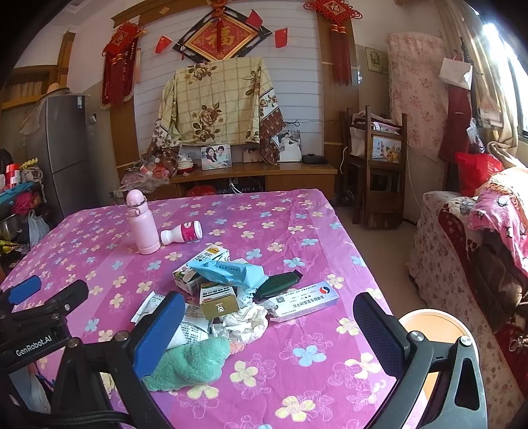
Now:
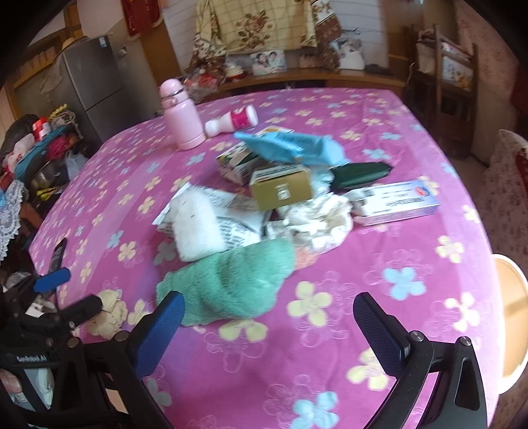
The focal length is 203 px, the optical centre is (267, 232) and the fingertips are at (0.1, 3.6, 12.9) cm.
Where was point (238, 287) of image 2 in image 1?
[197, 364]
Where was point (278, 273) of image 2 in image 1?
[220, 356]
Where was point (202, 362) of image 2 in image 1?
[178, 413]
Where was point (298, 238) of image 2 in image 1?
[233, 334]
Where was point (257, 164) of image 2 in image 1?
[202, 281]
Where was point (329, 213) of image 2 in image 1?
[252, 317]
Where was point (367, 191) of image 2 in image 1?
[280, 298]
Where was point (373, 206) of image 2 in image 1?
[283, 309]
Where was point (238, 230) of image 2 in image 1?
[193, 330]
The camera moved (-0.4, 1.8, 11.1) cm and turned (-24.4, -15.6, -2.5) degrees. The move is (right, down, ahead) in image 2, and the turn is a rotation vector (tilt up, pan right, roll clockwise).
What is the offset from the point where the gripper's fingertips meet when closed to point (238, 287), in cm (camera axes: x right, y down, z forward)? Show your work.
Match in image 1: (197, 364)
Lens distortion: too large to triangulate
Depth by eye ≈ 13.2 cm
Right of the camera = (x − centre x) × depth ÷ focal length = (238 − 267) × 13.2 ÷ 203 = -1.9 cm
Down from the camera = (y − centre y) × depth ÷ focal length = (287 − 232) × 13.2 ÷ 203 = 3.6 cm
Offset = (right, down, depth) − fingertips = (-1.9, 3.6, 13.2) − (0.1, 3.6, 12.9) = (-2.0, 0.0, 0.3) cm
Between the fingers? maybe
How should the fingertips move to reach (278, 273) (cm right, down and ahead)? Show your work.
Match in image 1: (220, 356)
Lens distortion: too large to triangulate
Depth by eye ≈ 13.7 cm
Right of the camera = (x − centre x) × depth ÷ focal length = (278 − 267) × 13.7 ÷ 203 = 0.7 cm
Down from the camera = (y − centre y) × depth ÷ focal length = (273 − 232) × 13.7 ÷ 203 = 2.8 cm
Offset = (right, down, depth) − fingertips = (0.7, 2.8, 13.7) − (0.1, 3.6, 12.9) = (0.6, -0.8, 0.8) cm
Between the fingers? maybe
